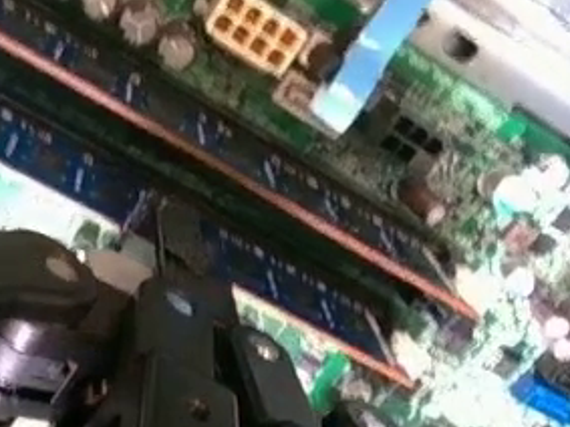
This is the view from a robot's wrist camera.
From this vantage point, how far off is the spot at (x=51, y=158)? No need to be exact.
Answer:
about 157 mm
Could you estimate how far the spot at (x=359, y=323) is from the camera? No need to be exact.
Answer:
about 186 mm
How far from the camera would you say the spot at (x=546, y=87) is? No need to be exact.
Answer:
about 201 mm
